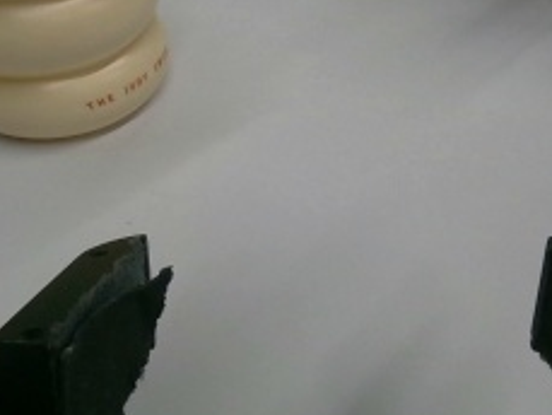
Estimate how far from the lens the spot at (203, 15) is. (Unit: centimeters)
31.6 cm
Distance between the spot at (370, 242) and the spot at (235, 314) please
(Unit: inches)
2.5 in
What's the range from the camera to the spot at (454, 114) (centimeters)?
26.8 cm
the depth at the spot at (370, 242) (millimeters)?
213 mm
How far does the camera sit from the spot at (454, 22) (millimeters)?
325 mm
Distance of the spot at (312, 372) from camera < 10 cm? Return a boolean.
False
